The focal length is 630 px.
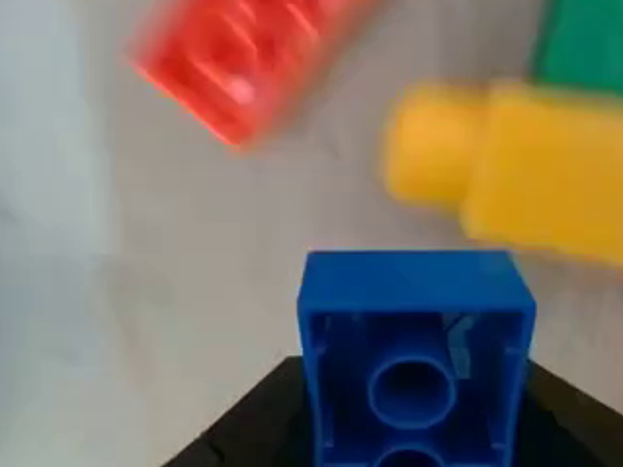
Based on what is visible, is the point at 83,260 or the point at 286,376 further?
the point at 83,260

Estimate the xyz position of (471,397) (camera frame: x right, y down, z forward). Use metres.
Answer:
(0.025, 0.026, 0.097)

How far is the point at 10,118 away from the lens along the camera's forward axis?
19.4 cm

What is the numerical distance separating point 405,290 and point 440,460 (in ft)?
0.09

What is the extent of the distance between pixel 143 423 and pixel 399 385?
0.14 metres

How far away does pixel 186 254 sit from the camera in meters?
0.19

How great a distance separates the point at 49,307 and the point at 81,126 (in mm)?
60

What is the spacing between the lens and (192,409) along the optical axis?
8.01 inches

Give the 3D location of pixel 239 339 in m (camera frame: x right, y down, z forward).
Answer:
(-0.022, 0.033, 0.194)

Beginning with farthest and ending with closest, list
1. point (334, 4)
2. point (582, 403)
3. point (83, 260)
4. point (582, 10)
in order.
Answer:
point (83, 260), point (334, 4), point (582, 10), point (582, 403)

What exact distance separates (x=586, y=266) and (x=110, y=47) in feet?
0.48

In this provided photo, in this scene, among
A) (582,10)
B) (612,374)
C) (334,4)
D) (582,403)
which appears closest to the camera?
(582,403)

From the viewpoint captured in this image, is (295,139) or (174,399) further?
(174,399)

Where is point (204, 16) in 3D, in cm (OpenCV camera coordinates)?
(-2.5, -5.1, 15.4)

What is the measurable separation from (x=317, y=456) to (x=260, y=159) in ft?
0.34

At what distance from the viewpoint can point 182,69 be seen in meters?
0.16

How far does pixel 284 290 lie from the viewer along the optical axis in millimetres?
188

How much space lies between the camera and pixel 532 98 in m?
0.13

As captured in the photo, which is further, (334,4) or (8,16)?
(8,16)

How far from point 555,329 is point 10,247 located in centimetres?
16.8

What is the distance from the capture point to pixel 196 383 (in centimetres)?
20.1

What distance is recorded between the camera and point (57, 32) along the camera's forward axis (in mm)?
185

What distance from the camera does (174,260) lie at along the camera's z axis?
0.634 feet
